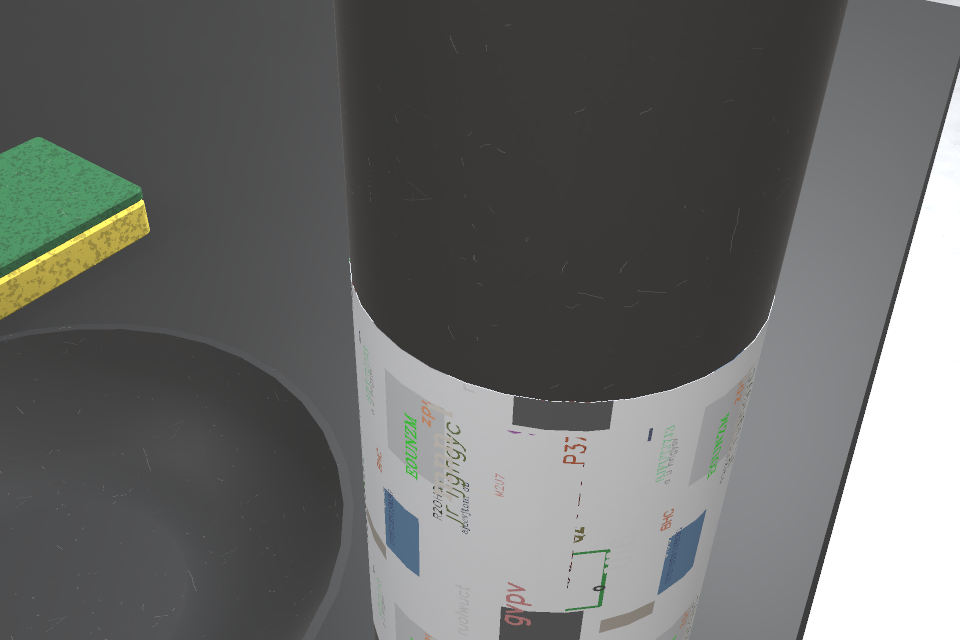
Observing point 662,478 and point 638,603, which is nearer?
point 662,478

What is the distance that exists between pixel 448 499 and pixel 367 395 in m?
0.028

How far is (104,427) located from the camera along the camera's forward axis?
38.3 centimetres

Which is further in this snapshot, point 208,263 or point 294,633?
point 208,263

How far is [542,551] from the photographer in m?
0.221

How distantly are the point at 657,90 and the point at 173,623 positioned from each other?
0.247m

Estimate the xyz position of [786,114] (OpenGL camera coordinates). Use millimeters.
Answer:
(48, 32, -170)

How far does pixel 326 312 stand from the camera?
0.455 meters

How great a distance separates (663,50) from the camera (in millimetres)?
151

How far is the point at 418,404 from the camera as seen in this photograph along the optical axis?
0.685ft

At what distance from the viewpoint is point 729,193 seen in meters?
0.173

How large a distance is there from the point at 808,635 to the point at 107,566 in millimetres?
896

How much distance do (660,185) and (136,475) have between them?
0.267 meters

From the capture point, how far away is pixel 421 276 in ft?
0.618

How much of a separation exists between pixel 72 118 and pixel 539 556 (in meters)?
0.447

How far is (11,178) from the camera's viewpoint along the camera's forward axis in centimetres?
48.2

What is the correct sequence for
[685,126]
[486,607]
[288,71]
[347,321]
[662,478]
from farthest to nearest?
1. [288,71]
2. [347,321]
3. [486,607]
4. [662,478]
5. [685,126]

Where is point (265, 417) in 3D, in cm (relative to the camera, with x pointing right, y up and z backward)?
(-7.3, -3.3, -36.9)

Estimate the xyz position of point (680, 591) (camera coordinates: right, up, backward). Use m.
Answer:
(0.046, -0.062, -0.249)

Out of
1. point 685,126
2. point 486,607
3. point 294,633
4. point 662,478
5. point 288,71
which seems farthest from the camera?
point 288,71

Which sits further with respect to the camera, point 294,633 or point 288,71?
point 288,71

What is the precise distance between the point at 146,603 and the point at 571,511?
0.181 m

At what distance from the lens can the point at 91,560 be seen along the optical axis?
1.146ft
